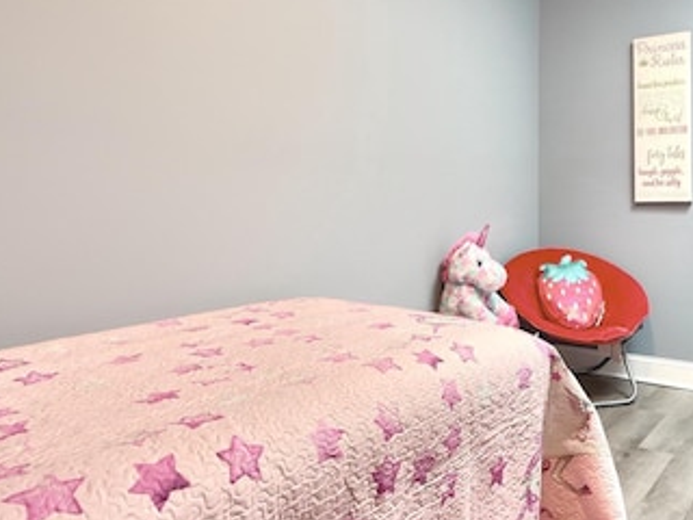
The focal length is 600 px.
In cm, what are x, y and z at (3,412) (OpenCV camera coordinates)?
(-51, 23, 110)

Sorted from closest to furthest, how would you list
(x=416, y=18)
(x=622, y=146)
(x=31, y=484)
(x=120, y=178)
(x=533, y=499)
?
(x=31, y=484)
(x=533, y=499)
(x=120, y=178)
(x=416, y=18)
(x=622, y=146)

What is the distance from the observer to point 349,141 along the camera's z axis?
7.58 feet

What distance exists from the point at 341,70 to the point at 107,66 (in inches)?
33.1

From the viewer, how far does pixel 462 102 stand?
9.30ft

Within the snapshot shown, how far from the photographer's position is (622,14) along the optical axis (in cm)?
299

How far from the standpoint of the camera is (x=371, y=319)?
5.38 ft

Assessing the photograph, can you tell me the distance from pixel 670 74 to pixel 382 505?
2.79 meters

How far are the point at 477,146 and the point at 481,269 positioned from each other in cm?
69

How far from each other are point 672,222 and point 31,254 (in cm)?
279

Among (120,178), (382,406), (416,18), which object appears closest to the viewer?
(382,406)

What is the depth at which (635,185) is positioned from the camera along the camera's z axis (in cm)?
302

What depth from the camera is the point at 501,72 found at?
10.1 ft

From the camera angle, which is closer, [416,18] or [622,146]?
[416,18]

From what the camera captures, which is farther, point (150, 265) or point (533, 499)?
point (150, 265)

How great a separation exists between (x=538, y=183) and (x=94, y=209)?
2.50 m

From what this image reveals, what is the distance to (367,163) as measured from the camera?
7.84 ft

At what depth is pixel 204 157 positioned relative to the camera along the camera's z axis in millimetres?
1909

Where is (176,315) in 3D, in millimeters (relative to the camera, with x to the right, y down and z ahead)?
(-463, 148, 1893)

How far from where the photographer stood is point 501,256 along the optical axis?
10.4 ft

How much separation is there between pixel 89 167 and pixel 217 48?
0.52 metres

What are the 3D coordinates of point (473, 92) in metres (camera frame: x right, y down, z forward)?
(0.65, -0.85, 2.90)

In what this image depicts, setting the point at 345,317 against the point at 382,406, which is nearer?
the point at 382,406
